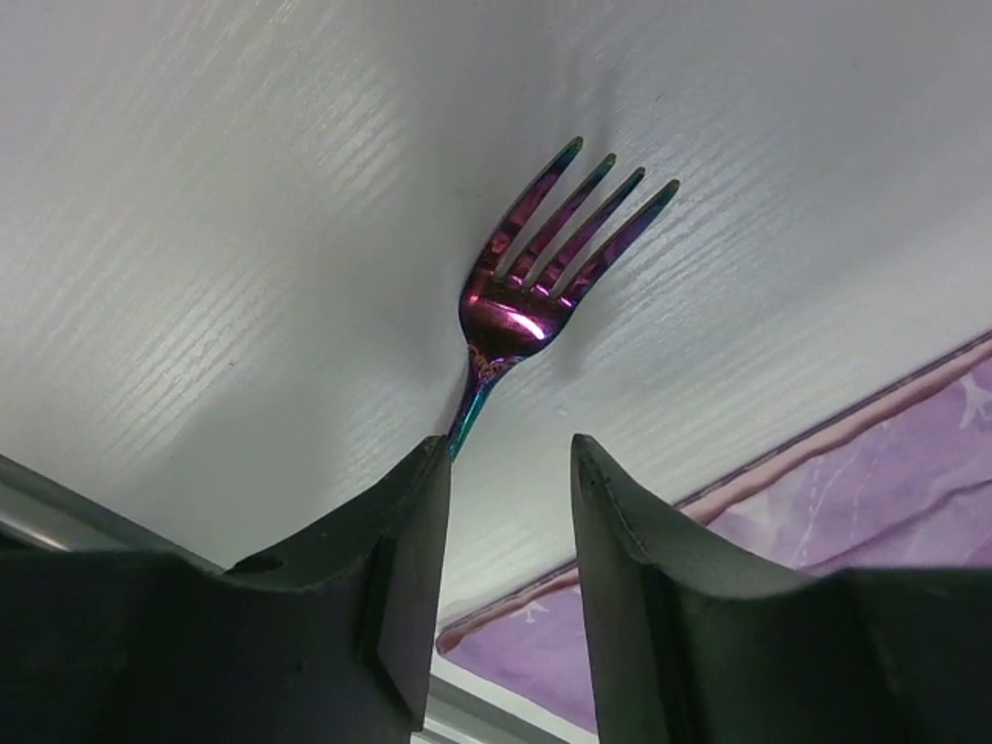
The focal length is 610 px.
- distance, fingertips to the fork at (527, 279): 4.2cm.
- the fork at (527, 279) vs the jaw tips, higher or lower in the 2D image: Higher.
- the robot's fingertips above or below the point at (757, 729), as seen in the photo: Above.
